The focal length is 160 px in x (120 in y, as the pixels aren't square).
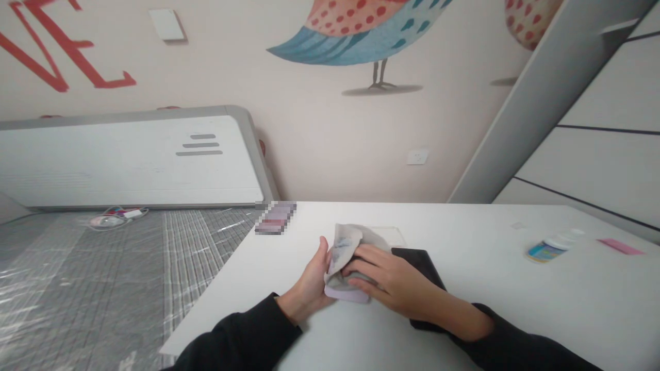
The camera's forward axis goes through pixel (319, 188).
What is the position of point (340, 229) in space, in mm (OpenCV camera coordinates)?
(39, 103, 306)

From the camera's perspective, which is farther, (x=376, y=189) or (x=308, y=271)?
(x=376, y=189)

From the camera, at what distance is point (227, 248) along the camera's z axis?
60.8 cm

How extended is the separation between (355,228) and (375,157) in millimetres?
688

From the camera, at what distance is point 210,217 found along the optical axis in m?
0.811

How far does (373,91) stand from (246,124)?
527 mm

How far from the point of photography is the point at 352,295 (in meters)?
0.241

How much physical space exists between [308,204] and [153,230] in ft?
2.535

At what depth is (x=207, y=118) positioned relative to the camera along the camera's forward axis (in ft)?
2.046

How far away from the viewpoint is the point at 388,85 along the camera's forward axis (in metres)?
0.626

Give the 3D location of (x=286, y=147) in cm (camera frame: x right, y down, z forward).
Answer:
(-18.4, -29.4, 89.9)

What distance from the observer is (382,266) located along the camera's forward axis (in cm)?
22.8

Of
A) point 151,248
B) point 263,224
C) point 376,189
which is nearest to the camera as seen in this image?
point 263,224

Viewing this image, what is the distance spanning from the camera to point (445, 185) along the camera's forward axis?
0.875 metres

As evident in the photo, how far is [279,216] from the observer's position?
1.594 feet

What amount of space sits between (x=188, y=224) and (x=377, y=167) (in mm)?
1024

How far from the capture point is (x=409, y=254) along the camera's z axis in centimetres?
35.1

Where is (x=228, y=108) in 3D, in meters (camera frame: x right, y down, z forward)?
(-0.329, -0.381, 0.588)

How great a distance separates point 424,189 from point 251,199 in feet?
3.076

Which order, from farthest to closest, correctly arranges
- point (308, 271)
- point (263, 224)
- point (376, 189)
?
point (376, 189) > point (263, 224) > point (308, 271)

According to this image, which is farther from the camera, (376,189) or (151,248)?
(376,189)

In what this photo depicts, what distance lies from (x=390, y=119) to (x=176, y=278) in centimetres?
111.9
